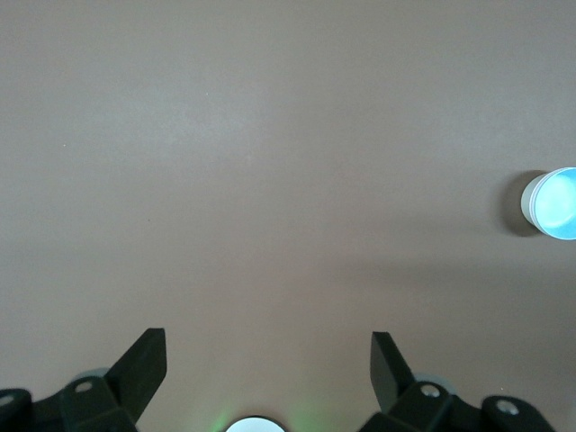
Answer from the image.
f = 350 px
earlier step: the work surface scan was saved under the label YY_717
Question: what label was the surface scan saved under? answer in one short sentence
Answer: the surface scan was saved under YY_717.

Question: The spot at column 530, row 204 is how far from the camera?
Answer: 0.589 meters.

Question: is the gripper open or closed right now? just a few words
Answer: it's open

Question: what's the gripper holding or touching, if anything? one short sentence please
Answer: it isn't holding or touching anything.

Question: Tell me how far into the scene the surface at column 437, row 267 sits, measured from the camera.
Answer: 0.652 meters.

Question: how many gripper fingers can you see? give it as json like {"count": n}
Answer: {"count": 2}

